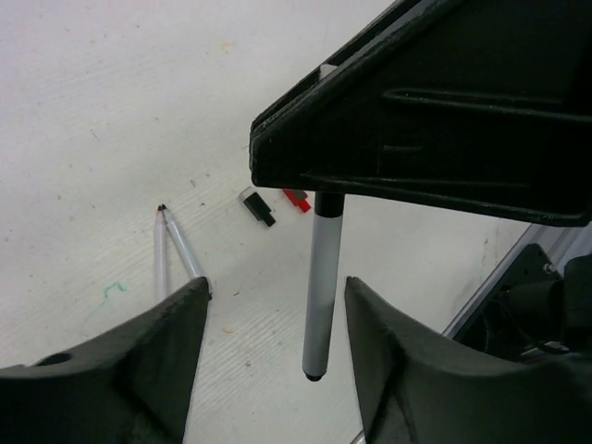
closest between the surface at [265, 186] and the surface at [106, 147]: The surface at [265, 186]
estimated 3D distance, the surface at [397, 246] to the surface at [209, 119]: 9.0 inches
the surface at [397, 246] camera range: 15.2 inches
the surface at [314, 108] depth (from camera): 3.2 inches
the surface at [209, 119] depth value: 13.2 inches
